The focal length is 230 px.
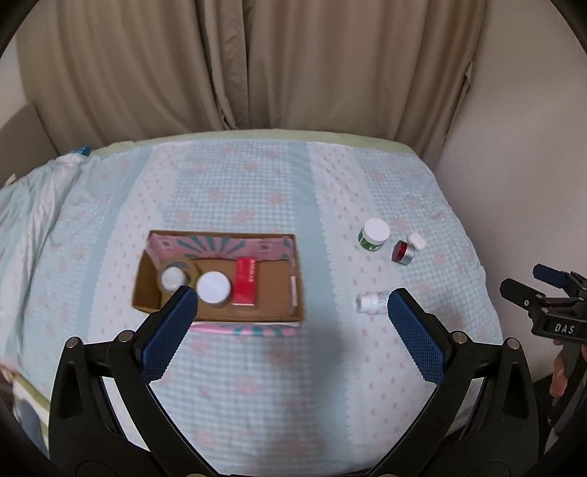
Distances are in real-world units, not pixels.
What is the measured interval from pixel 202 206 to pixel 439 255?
65.7 centimetres

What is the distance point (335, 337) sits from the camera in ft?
1.311

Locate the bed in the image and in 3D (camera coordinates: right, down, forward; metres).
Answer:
[275, 385], at (-0.034, 0.293, 0.336)

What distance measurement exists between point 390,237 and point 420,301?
0.612 ft

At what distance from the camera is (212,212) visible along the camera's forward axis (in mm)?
559

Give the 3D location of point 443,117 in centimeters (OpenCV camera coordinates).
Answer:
(63.7, -46.0, 73.1)

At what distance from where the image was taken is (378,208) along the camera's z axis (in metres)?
0.615

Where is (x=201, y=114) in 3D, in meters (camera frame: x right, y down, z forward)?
(-0.385, -0.464, 0.805)

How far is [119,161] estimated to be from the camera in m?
0.672

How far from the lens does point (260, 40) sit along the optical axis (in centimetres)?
59.7

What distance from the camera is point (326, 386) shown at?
1.110 ft

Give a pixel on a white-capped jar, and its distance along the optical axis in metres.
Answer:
(172, 277), 0.402 metres

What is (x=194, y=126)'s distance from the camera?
2.766 ft

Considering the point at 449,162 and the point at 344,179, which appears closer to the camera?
the point at 344,179

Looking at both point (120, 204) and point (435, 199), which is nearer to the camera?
point (120, 204)

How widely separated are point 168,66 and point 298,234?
796 millimetres

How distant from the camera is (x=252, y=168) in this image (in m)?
0.669

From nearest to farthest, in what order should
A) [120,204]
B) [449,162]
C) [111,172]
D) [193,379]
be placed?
[193,379], [120,204], [111,172], [449,162]

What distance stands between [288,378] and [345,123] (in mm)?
876
